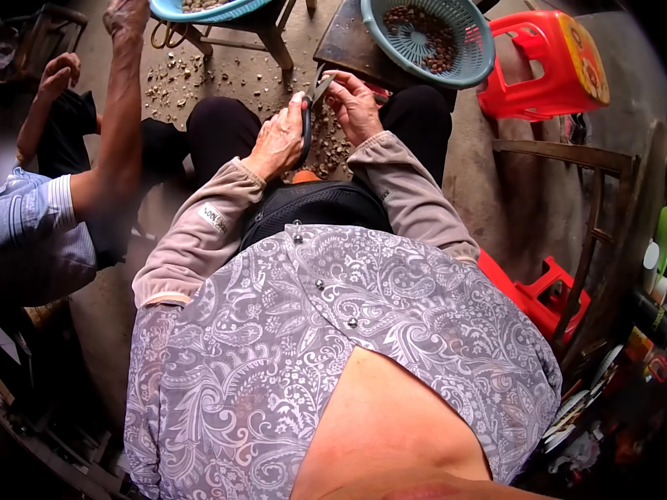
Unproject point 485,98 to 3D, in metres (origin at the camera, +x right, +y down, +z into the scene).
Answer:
(0.583, -0.555, 0.711)

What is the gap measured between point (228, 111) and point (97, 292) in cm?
123.2

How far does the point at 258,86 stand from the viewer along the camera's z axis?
69.5 centimetres

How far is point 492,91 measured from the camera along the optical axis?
654 millimetres

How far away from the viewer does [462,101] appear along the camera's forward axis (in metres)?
0.749

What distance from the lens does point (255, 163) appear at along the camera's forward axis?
34.2cm

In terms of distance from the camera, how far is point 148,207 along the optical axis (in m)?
0.778

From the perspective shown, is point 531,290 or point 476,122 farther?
point 531,290

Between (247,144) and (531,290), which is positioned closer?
(247,144)

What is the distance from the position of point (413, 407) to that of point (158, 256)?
0.322 meters

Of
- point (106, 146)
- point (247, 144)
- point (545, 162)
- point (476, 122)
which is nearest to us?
point (106, 146)

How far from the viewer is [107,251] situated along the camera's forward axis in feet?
1.512

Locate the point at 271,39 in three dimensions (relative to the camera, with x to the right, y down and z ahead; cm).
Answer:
(-13.4, -50.3, 44.6)

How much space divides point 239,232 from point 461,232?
13.00 inches

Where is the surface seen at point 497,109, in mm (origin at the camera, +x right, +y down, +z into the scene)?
(613, -501, 692)

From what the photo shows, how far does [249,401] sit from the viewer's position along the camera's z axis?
0.155m

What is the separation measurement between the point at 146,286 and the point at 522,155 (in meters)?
1.303

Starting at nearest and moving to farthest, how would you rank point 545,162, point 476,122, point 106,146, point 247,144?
point 106,146
point 247,144
point 476,122
point 545,162

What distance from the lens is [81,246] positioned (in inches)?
14.80

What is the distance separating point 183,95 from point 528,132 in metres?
1.361

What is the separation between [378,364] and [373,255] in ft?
0.374

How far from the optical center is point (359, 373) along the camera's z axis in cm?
17.5
